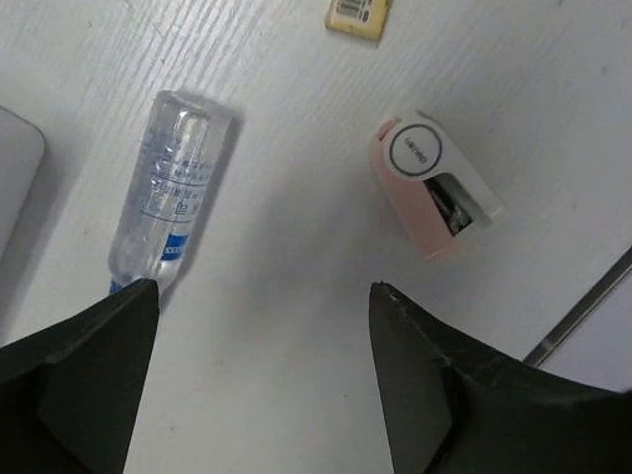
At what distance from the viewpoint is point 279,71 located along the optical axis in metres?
0.214

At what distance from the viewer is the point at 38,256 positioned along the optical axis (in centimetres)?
24.1

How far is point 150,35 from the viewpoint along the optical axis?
0.207 metres

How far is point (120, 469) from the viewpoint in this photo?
0.114 m

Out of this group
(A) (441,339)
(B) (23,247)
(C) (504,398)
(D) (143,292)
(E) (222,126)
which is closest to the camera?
(C) (504,398)

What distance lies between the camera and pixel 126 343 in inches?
4.63

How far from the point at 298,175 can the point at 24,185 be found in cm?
12.8

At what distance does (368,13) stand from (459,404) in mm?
165

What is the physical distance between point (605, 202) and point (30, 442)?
24.7 cm

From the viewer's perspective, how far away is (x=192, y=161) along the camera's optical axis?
19.9cm

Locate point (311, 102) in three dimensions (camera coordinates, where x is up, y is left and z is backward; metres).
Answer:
(0.060, 0.002, -0.218)

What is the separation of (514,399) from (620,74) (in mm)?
207

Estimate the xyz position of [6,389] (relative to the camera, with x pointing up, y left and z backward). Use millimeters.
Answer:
(-22, 44, -67)

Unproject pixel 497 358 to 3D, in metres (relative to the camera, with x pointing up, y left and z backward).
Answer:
(-0.022, -0.033, -0.090)

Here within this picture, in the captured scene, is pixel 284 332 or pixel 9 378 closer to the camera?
pixel 9 378

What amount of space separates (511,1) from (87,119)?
0.191 metres

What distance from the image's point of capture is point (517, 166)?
0.754 feet

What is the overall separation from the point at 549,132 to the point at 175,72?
0.168m

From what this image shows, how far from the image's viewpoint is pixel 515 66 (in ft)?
0.704

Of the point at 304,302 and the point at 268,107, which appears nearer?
the point at 268,107

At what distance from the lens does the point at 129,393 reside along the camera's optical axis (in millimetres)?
120

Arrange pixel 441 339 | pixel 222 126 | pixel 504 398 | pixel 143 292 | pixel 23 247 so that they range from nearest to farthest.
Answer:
pixel 504 398 < pixel 441 339 < pixel 143 292 < pixel 222 126 < pixel 23 247

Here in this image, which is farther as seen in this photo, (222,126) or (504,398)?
(222,126)
